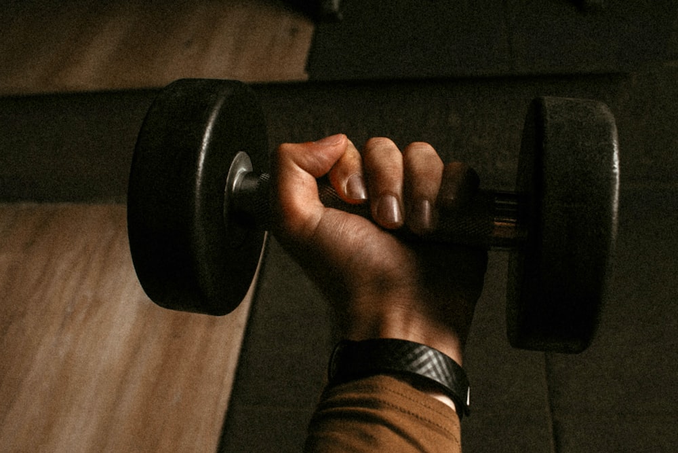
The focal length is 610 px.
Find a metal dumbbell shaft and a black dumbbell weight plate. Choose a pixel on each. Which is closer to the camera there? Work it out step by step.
Metal dumbbell shaft: at (448, 228), depth ≈ 32.7 cm
Black dumbbell weight plate: at (563, 224), depth ≈ 27.4 cm
Compare the depths: 27.4 < 32.7
Closer to the camera: black dumbbell weight plate
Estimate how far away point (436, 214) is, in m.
0.325
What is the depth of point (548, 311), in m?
0.284
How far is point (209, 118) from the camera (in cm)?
34.0
